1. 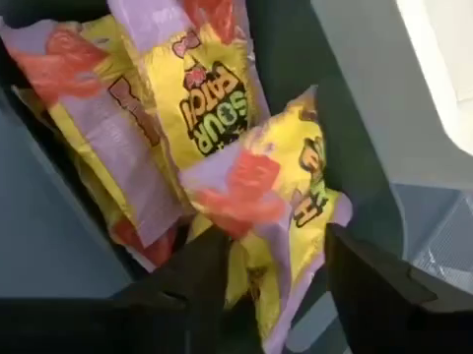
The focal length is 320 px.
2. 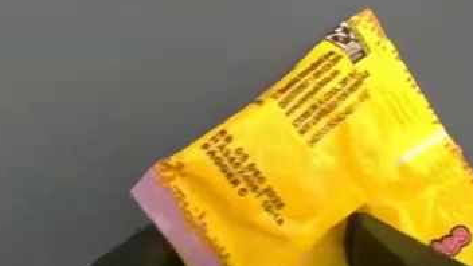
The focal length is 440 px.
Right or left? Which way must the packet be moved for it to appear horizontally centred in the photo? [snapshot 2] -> left
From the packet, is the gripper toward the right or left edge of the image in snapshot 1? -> right
